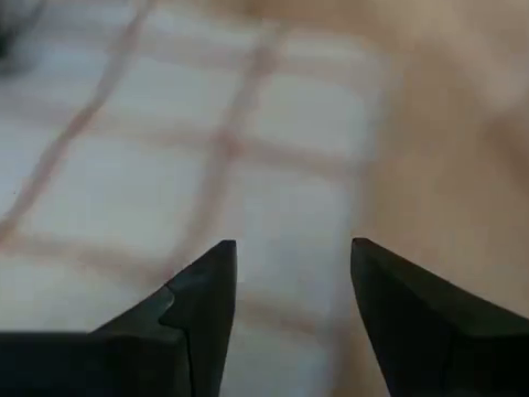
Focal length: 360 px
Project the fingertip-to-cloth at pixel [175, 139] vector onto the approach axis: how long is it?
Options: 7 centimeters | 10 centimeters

7 centimeters

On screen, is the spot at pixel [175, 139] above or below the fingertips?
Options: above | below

above

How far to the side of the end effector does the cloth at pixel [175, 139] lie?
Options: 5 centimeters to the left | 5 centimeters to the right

5 centimeters to the left

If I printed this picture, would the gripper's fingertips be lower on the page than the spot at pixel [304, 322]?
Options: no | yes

no

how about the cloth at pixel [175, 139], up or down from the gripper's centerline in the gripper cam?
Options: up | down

up

